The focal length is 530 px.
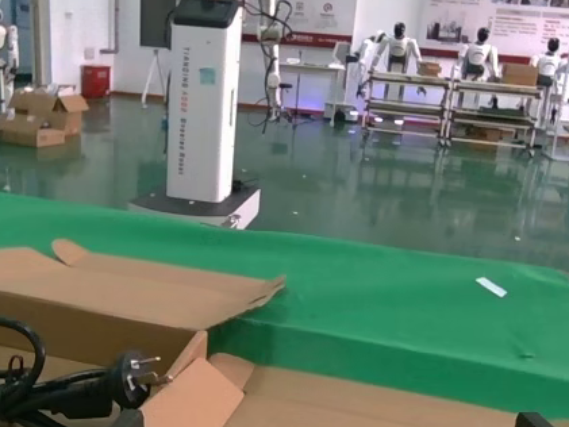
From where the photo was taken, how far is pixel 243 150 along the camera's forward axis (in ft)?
16.107

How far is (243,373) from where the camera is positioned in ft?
1.545

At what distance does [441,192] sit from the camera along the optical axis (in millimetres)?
4086

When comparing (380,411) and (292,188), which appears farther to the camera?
(292,188)

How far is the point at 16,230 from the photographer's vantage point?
2.510ft

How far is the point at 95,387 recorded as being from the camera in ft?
1.237

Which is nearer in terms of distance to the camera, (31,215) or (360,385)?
(360,385)

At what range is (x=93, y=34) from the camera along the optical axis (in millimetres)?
6719

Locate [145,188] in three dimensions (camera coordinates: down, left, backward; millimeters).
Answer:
(-177, 978, -3730)

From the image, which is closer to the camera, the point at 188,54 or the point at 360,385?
the point at 360,385

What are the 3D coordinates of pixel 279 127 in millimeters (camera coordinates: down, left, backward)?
(-958, 60, -5900)

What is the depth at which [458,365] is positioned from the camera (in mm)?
491

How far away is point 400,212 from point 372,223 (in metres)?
0.335

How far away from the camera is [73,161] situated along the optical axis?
4.273 metres

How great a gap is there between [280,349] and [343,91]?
235.17 inches

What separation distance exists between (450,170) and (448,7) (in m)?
2.371

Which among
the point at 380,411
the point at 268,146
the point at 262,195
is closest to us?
the point at 380,411

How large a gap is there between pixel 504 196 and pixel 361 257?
12.237ft

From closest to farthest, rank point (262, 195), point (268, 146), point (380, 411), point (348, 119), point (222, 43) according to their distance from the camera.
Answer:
point (380, 411) < point (222, 43) < point (262, 195) < point (268, 146) < point (348, 119)

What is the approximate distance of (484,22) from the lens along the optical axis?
595.4cm

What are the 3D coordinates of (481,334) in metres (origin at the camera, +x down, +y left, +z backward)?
(0.128, -0.209, -0.560)

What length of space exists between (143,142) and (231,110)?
2.638 metres

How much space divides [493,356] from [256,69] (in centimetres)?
597.3
